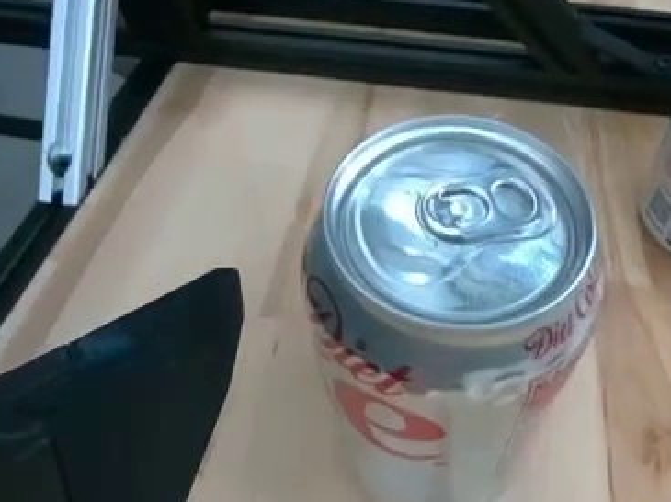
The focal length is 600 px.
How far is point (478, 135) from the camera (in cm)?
12.9
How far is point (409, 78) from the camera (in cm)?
33.1
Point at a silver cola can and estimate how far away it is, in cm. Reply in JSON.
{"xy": [453, 306], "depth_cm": 10.5}
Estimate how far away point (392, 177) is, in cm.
12.0
